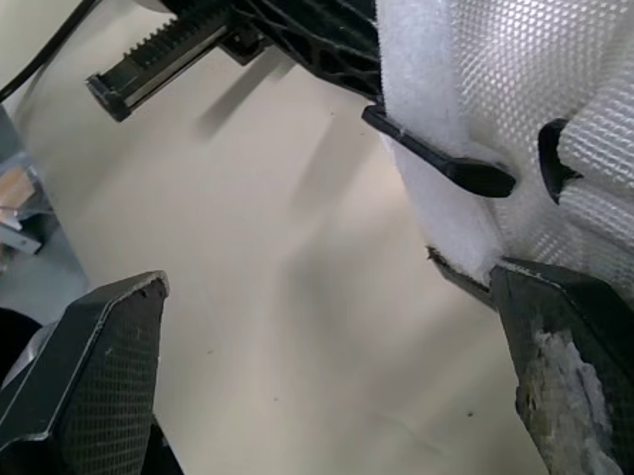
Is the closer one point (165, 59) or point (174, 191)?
point (165, 59)

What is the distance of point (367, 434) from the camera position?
133 millimetres

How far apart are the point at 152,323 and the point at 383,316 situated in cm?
6.6

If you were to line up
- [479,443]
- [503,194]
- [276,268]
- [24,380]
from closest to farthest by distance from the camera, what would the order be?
[24,380] < [503,194] < [479,443] < [276,268]

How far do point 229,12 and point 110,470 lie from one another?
12.7 cm

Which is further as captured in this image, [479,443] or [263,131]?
[263,131]

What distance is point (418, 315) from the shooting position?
138mm

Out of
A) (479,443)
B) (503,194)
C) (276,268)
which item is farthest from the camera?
(276,268)

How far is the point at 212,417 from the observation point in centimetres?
15.5

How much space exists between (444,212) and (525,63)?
4.1cm

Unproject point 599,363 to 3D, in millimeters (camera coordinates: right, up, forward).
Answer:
(34, -15, 69)

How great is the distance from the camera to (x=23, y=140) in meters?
0.26

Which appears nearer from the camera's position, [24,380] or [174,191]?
[24,380]

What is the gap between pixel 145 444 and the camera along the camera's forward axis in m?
0.09

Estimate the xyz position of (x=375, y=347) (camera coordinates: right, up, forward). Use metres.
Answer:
(0.015, -0.028, 0.141)

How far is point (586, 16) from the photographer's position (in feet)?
0.26

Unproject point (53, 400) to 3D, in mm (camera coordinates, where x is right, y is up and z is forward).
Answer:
(-30, -18, 61)

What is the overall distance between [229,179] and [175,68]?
0.04 metres

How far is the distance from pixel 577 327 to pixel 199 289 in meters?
0.12

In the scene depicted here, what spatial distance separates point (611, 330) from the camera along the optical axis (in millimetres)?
70

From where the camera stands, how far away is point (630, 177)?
2.68 inches

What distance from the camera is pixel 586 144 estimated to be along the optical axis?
0.07 metres
